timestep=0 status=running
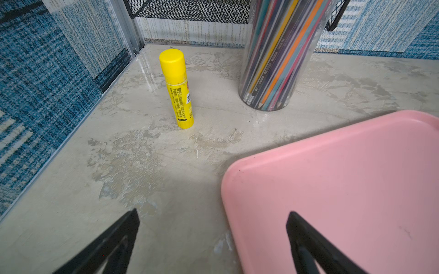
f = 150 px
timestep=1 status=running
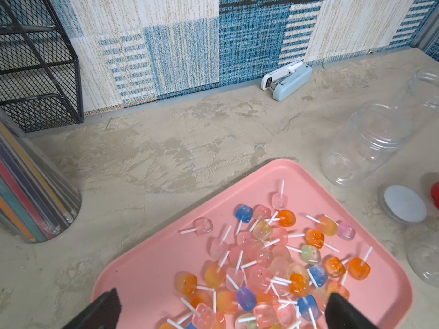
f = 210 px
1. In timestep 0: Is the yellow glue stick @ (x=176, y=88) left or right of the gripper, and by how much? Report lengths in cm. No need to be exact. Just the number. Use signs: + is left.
+4
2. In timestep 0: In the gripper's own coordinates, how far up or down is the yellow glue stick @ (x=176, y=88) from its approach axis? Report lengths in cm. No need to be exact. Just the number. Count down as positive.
-5
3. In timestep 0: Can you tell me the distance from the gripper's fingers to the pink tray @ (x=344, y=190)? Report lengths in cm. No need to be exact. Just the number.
15
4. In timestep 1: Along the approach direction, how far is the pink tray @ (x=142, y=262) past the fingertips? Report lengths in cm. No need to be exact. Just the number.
12
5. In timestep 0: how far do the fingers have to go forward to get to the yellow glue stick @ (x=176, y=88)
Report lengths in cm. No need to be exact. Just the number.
11
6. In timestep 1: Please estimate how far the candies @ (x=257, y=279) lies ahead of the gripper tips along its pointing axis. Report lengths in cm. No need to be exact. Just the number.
11
